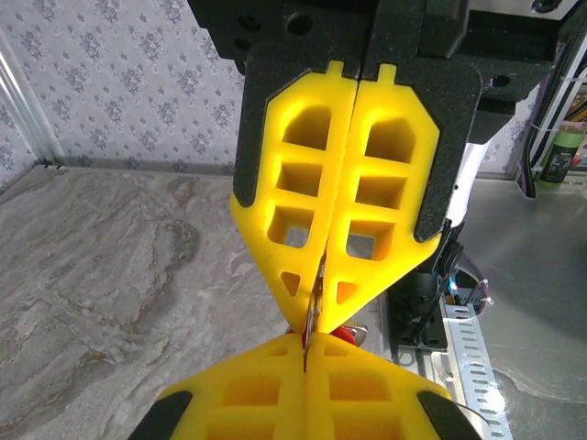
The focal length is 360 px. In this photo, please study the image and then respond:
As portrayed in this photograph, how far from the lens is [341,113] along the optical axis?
0.270 ft

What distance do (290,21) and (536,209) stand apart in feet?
2.325

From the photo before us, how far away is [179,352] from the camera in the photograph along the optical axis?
1.460ft

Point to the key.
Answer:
[341,335]

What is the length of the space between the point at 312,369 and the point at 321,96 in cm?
5.9

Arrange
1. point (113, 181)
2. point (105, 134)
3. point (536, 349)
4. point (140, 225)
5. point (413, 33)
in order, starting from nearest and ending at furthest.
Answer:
point (413, 33) → point (536, 349) → point (140, 225) → point (113, 181) → point (105, 134)

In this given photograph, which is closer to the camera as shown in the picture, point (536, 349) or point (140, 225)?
point (536, 349)

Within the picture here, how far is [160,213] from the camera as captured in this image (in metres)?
0.647

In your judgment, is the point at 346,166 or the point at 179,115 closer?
the point at 346,166

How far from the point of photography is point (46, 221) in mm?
632

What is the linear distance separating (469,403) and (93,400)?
1.387 ft

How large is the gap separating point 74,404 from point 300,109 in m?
0.463

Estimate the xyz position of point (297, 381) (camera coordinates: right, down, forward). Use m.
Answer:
(0.000, 0.030, 0.067)

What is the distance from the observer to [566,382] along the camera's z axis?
1.356 feet

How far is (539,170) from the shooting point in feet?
2.243

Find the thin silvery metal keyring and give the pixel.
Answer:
[312, 307]

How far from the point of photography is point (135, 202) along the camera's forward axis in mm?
671

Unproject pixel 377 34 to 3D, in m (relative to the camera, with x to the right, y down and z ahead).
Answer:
(0.017, -0.041, 0.078)

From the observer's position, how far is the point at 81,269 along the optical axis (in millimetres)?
547
